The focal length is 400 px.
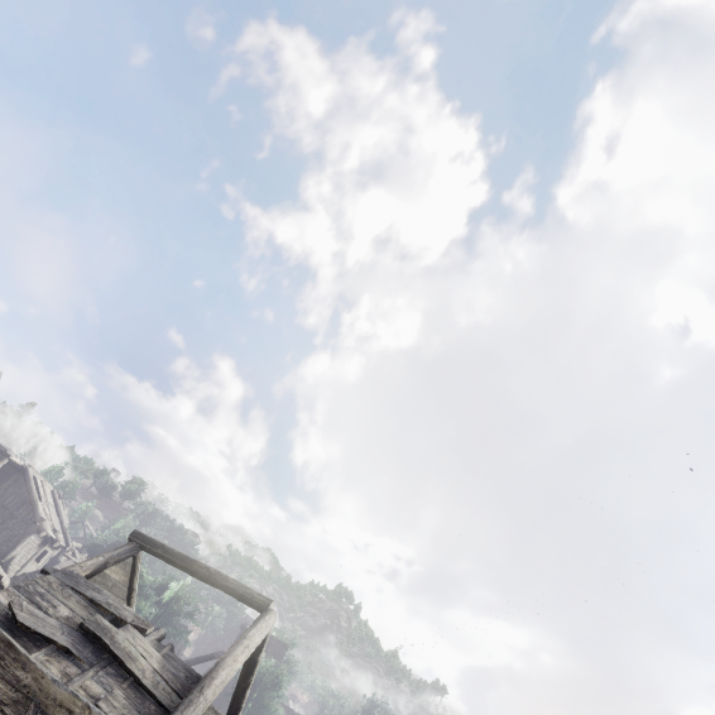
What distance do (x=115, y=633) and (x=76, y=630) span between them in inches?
28.9

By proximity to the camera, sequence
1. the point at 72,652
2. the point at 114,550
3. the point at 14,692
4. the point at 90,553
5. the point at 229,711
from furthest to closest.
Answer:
1. the point at 90,553
2. the point at 229,711
3. the point at 114,550
4. the point at 72,652
5. the point at 14,692

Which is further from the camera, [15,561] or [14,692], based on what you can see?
[15,561]

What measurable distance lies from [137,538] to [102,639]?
492cm

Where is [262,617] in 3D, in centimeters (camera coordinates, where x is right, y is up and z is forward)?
(-263, -708, 1063)

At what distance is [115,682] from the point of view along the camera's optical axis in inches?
284

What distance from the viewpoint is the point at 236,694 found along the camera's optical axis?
1186cm

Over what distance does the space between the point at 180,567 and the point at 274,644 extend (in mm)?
41429

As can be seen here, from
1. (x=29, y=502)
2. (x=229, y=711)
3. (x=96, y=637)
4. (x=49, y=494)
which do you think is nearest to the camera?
(x=96, y=637)

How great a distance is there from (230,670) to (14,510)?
32925mm

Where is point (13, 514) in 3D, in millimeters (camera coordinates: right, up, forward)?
(-26806, -12306, 30204)

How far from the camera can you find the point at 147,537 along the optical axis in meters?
12.4

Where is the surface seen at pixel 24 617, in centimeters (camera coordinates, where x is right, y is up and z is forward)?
(-640, -500, 739)

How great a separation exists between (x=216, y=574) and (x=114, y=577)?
9.95 ft

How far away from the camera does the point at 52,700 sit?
21.1 feet

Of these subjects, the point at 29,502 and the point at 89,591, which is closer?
the point at 89,591

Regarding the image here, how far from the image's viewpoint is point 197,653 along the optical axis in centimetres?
6844

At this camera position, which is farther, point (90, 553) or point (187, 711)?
point (90, 553)

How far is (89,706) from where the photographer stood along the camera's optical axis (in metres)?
6.43

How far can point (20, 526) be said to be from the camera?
29764 millimetres

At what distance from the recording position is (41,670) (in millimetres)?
6673

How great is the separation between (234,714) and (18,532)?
28041 mm

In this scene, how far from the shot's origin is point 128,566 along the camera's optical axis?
39.6 feet
